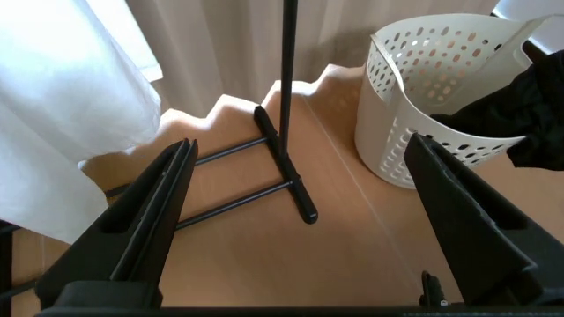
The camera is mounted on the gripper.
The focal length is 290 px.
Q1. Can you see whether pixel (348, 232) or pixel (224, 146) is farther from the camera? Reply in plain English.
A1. Seen from the camera, of pixel (348, 232) and pixel (224, 146) the further one is pixel (224, 146).

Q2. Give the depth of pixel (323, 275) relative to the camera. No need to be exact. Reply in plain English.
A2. The camera is separated from pixel (323, 275) by 72 cm.

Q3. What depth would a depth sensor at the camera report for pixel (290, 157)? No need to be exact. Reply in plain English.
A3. The range from the camera to pixel (290, 157) is 90 cm.

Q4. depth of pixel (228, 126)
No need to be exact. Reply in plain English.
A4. Seen from the camera, pixel (228, 126) lies at a depth of 96 cm.

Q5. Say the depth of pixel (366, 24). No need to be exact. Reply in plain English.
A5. From the lens, pixel (366, 24) is about 90 cm away.

